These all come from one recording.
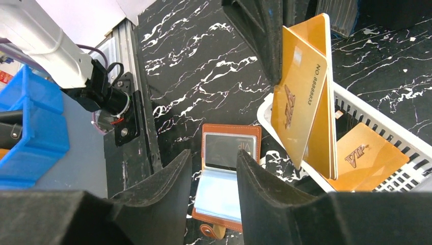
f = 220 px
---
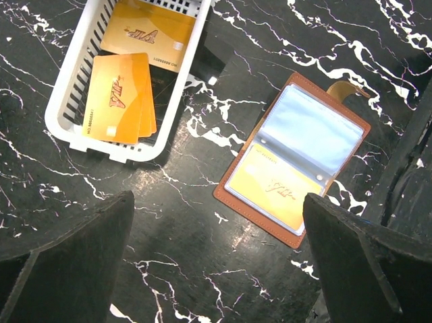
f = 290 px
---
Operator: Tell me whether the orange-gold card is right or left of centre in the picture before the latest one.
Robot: Right
